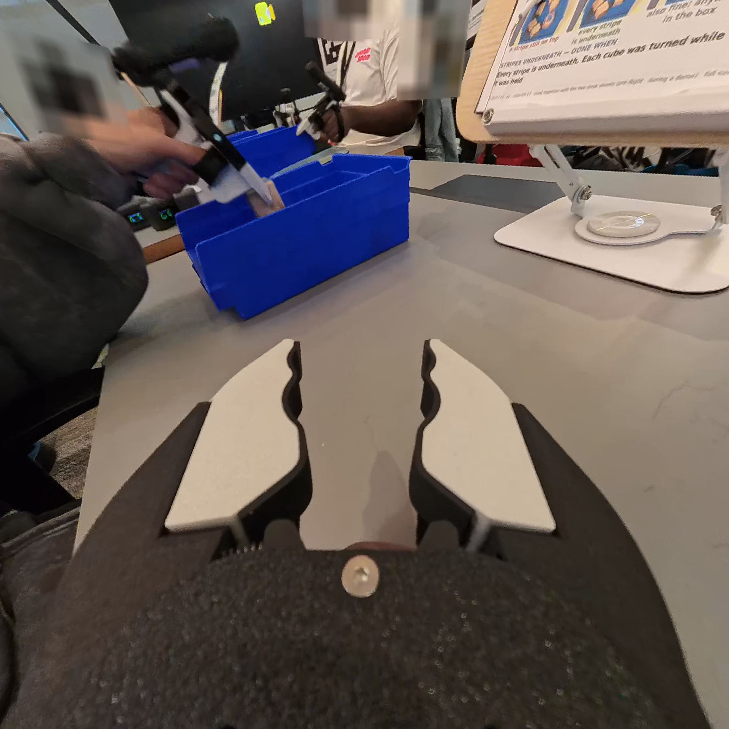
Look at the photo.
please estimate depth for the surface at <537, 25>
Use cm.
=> 26.6 cm
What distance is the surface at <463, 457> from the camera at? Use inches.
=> 2.9 in
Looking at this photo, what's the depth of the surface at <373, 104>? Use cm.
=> 109.8 cm
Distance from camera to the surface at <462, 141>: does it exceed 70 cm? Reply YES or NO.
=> YES
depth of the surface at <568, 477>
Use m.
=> 0.070 m
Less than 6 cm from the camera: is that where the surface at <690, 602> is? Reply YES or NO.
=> NO
